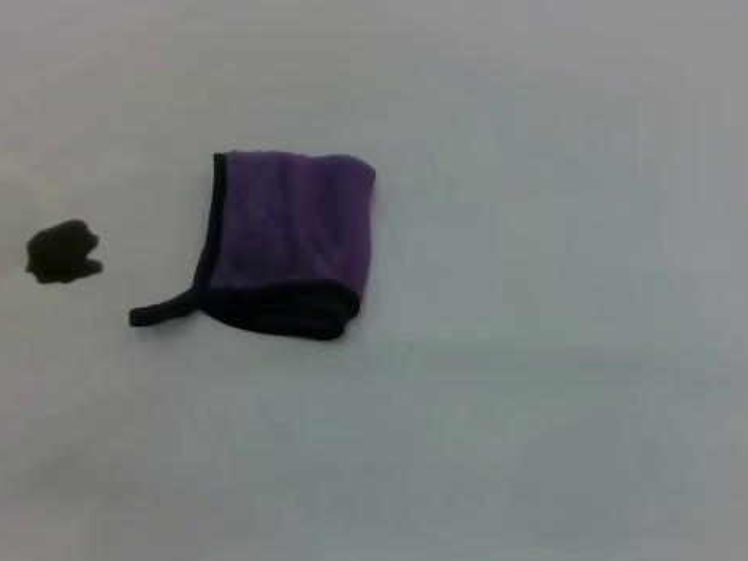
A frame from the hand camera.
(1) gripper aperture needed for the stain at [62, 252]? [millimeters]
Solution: Around 40 mm across.
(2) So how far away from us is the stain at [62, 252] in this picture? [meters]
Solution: Looks like 0.587 m.
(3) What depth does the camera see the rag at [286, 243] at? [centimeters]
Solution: Approximately 56.0 cm.
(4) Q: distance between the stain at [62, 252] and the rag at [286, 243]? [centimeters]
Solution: ~14.1 cm
